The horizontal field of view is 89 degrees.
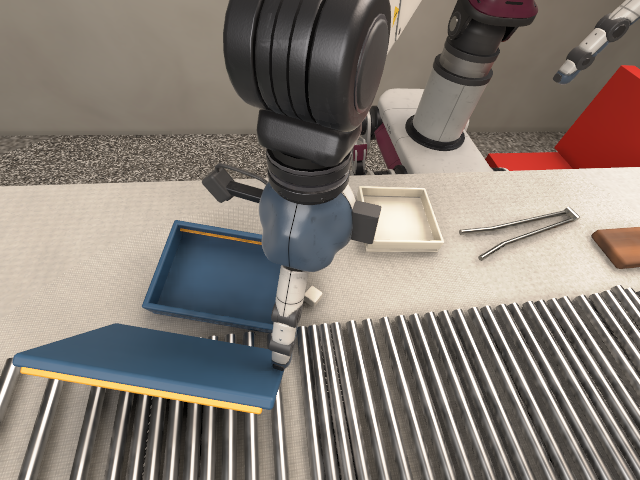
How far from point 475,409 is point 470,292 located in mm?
179

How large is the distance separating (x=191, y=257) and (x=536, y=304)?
21.33 inches

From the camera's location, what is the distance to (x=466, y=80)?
86.2 cm

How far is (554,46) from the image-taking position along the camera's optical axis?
173.2 cm

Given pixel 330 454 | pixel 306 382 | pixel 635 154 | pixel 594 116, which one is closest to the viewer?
pixel 330 454

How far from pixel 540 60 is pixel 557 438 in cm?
205.3

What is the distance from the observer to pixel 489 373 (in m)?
0.439

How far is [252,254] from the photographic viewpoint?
49.6 cm

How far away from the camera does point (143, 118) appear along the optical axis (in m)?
1.702

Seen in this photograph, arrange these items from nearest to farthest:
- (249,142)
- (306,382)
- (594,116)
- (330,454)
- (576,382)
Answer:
(330,454) → (306,382) → (576,382) → (594,116) → (249,142)

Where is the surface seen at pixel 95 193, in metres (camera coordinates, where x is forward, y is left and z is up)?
(0.574, 0.395, 0.082)

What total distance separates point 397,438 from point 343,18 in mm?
414

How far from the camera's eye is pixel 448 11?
4.969ft

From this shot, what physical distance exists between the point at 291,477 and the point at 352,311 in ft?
0.711

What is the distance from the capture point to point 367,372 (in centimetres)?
42.5

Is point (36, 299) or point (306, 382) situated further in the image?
point (36, 299)

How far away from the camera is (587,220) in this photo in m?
0.661

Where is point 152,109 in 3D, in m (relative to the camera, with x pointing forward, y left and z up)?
(1.671, 0.857, 0.668)

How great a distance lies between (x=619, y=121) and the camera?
3.893 feet

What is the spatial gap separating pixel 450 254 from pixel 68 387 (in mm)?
581

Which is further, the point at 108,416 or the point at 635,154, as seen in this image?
the point at 635,154

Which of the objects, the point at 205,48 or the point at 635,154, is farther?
the point at 205,48

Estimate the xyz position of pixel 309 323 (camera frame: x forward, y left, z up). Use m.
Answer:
(0.471, 0.015, -0.120)
